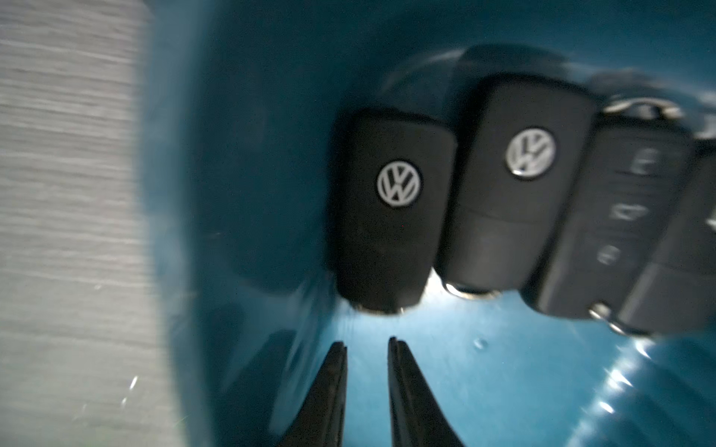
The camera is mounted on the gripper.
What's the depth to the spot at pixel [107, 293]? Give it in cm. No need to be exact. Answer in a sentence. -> From where the picture was taken, the spot at pixel [107, 293] is about 11 centimeters away.
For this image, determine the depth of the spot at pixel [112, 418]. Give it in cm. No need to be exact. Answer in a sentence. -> Relative to the camera, the spot at pixel [112, 418] sits at a depth of 14 centimeters.
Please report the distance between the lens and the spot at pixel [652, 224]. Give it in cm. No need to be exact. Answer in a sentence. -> Relative to the camera, the spot at pixel [652, 224] sits at a depth of 7 centimeters.
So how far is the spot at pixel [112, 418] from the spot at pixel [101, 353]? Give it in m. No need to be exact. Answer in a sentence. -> The segment joining the spot at pixel [112, 418] and the spot at pixel [101, 353] has a length of 0.05 meters.
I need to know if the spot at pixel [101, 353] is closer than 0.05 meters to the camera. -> no
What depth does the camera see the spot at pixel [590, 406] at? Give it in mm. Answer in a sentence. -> The spot at pixel [590, 406] has a depth from the camera of 121 millimeters.
